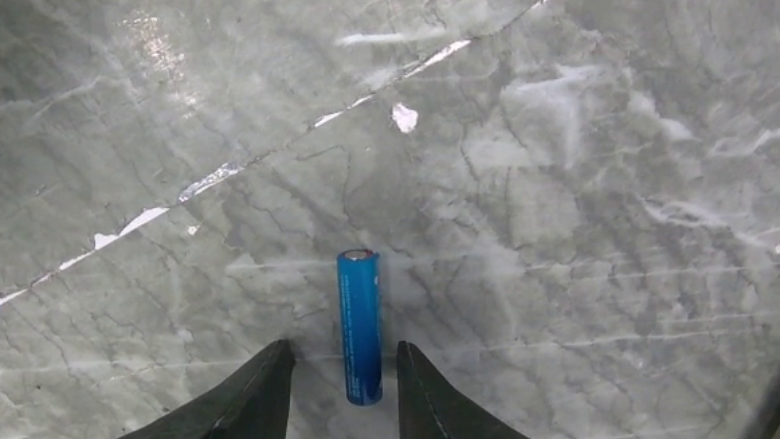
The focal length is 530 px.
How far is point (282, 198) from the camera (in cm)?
13.5
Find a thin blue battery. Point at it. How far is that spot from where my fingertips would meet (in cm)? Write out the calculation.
Where the fingertips would meet: pixel (341, 355), depth ≈ 14.9 cm
Thin blue battery: pixel (357, 265), depth ≈ 13.6 cm
Ahead = object depth - fingertip depth = 13.6 - 14.9 = -1.3 cm
Right of the fingertips ≈ 0.5 cm
Down from the fingertips ≈ -2.5 cm
Total distance = √(ahead² + right² + down²) = √((-1.3)² + 0.5² + (-2.5)²) = 2.9 cm
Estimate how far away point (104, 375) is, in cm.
15.6
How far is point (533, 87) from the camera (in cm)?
12.4
